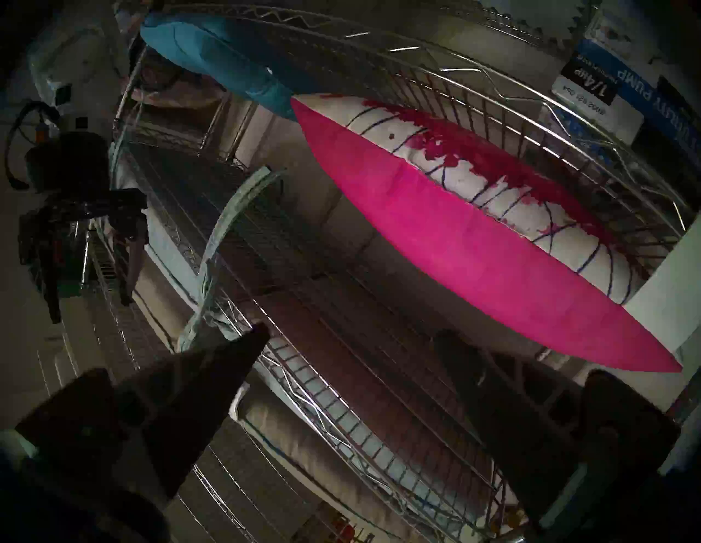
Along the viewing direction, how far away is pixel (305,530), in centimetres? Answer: 64.4 centimetres
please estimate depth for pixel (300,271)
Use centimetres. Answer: 58.7 centimetres
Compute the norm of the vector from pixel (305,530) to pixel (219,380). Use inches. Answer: 36.3 inches
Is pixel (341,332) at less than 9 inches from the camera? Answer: no
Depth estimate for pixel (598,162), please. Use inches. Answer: 6.3 inches
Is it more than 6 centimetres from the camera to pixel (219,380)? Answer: yes
